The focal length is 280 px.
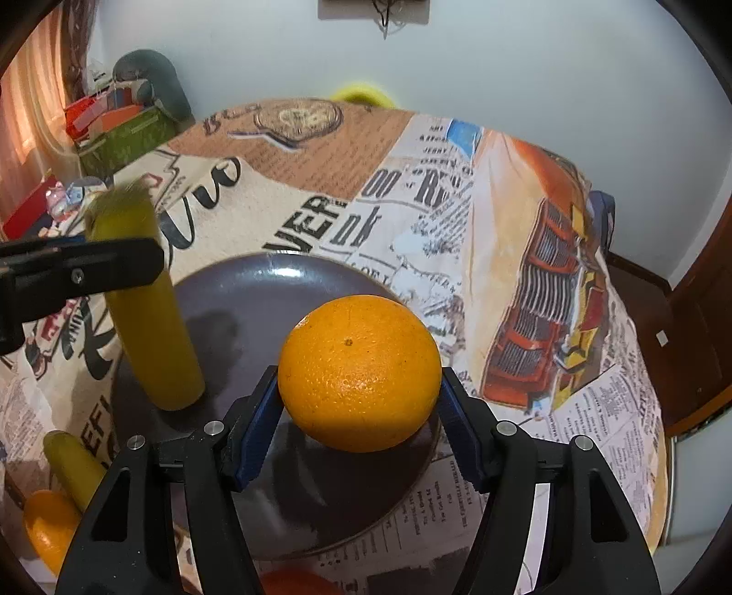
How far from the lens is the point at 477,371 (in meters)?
0.162

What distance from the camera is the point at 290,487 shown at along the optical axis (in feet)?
0.372

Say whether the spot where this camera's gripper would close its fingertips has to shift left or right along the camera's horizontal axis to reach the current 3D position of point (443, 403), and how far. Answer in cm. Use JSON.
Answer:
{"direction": "right", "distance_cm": 3.1}

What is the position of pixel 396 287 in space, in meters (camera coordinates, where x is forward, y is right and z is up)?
(0.206, 0.029, 0.012)

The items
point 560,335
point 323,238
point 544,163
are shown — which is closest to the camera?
point 560,335

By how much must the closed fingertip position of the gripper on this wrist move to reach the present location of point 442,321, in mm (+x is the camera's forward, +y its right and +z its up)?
(56, 56, 24)

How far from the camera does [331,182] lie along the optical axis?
29.1cm

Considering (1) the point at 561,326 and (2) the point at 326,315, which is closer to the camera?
(2) the point at 326,315

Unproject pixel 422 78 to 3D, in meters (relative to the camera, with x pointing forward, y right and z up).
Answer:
(0.795, 0.244, 0.846)

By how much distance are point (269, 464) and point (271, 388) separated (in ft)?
0.184

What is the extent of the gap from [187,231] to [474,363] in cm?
27.1

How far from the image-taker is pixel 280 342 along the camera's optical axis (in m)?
0.168

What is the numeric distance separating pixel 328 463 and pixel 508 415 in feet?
0.348

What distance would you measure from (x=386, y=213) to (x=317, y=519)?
0.795 ft

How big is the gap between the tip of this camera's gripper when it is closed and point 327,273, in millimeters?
91

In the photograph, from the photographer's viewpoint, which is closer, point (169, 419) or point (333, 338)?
point (333, 338)

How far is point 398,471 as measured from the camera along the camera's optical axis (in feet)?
0.386

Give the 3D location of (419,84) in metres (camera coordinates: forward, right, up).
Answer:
(0.819, 0.236, 0.830)

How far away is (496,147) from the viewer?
0.992 ft

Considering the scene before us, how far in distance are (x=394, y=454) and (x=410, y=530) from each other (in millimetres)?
44

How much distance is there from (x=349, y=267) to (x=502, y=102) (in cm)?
109.3

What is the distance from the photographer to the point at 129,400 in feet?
0.376

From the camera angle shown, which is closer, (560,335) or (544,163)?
(560,335)

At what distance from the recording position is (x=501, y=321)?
183 millimetres

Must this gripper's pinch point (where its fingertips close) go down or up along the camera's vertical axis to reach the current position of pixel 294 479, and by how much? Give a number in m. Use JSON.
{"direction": "down", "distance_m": 0.050}

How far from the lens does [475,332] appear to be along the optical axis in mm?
179

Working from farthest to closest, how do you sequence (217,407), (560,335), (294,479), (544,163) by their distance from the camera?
(544,163) → (560,335) → (217,407) → (294,479)
